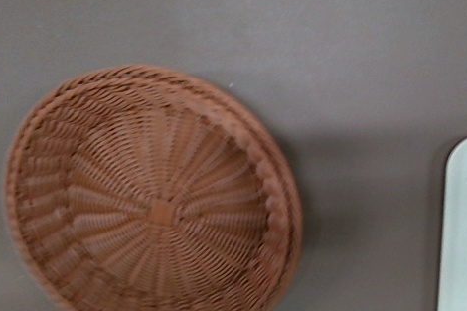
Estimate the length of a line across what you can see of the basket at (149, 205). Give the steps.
True span ≈ 28.5 cm
Edges: (7, 164), (299, 248)
Apparent span = sqrt((299 - 7)^2 + (248 - 164)^2) = 304 px
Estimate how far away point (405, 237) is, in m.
0.42
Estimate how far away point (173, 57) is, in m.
0.38
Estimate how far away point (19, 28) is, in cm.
37.5
